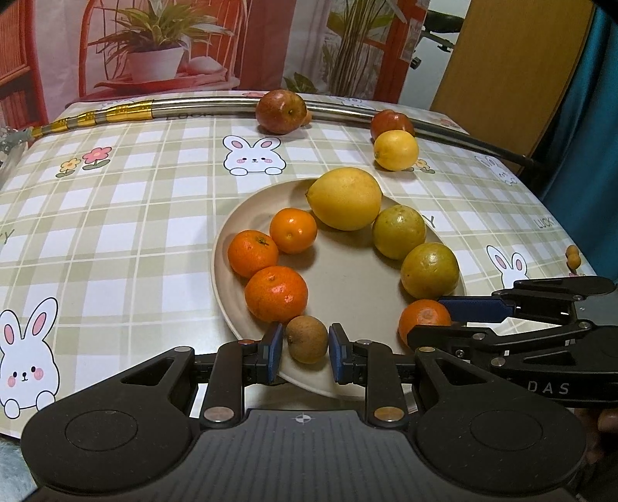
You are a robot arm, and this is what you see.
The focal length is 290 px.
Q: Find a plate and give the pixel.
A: 247,216
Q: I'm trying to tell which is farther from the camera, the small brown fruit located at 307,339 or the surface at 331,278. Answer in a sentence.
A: That would be the surface at 331,278.
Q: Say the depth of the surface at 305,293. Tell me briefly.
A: 17.7 centimetres from the camera.
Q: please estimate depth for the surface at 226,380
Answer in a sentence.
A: The camera is 7.5 centimetres from the surface at 226,380.
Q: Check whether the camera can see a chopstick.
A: no
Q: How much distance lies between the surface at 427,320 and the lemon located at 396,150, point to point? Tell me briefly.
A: Looks like 24.8 centimetres.
